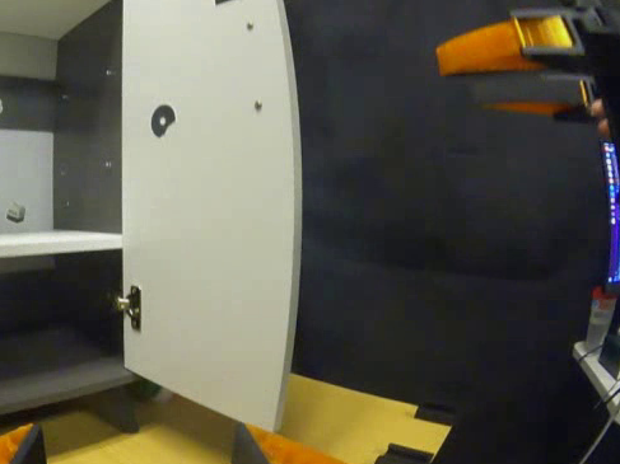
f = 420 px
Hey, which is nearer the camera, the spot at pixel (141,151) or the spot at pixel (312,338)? The spot at pixel (141,151)
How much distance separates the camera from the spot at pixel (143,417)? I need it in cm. 53.1 cm
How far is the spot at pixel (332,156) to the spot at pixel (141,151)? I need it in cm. 85.8 cm
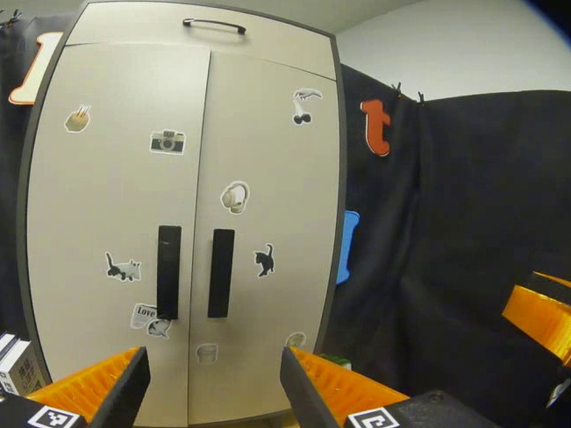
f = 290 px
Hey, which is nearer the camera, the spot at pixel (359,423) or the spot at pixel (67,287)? The spot at pixel (359,423)
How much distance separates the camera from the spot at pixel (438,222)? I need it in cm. 111.6 cm
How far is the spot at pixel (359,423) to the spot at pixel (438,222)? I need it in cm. 123.7 cm
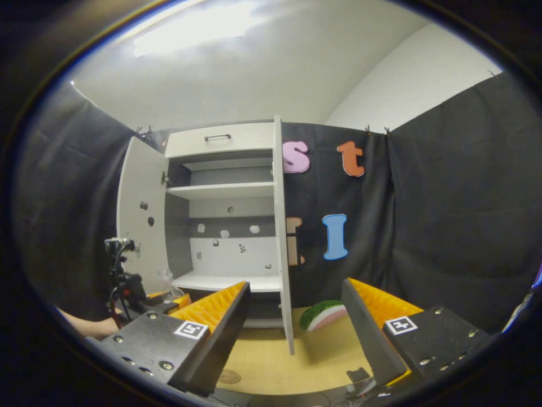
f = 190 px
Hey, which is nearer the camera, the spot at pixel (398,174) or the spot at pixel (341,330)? The spot at pixel (341,330)
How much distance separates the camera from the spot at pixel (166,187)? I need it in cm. 68.2 cm
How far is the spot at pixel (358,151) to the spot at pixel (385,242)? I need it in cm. 73.1 cm
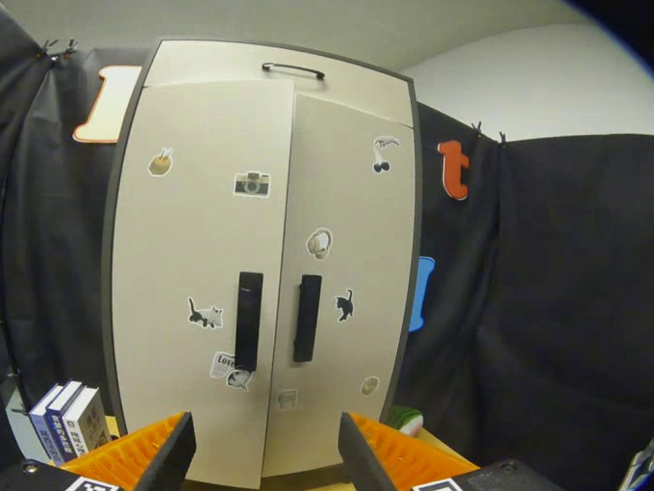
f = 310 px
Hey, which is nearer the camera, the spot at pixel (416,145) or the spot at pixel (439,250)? The spot at pixel (416,145)
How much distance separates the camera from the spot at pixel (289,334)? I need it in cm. 45.3 cm
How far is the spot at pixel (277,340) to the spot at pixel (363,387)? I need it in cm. 20.7 cm
